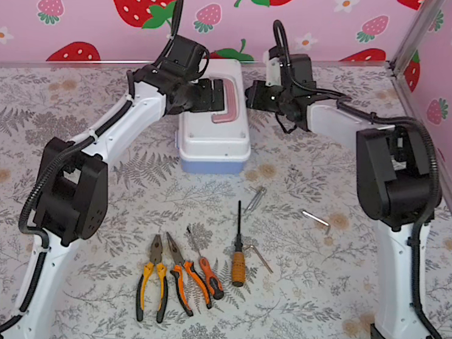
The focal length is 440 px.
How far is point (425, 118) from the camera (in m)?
1.170
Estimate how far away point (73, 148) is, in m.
0.614
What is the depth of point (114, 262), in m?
0.895
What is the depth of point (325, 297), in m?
0.849
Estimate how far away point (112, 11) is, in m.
1.145
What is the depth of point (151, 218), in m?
0.953
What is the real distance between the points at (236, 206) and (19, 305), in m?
0.499
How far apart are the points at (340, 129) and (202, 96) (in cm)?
28.0
